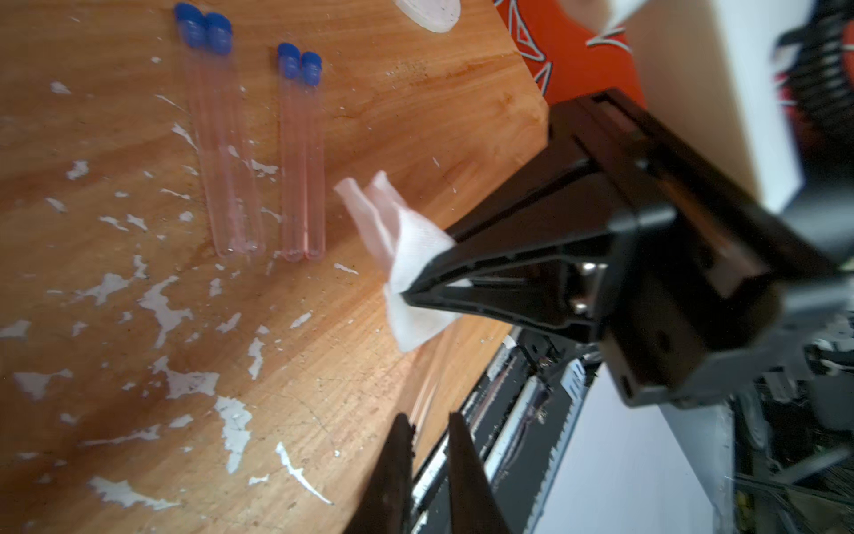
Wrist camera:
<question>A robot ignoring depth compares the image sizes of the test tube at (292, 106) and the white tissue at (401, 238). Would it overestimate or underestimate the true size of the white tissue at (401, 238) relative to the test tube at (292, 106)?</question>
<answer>Overestimate</answer>
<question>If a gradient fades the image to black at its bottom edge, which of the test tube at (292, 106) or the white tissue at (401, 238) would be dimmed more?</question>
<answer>The white tissue</answer>
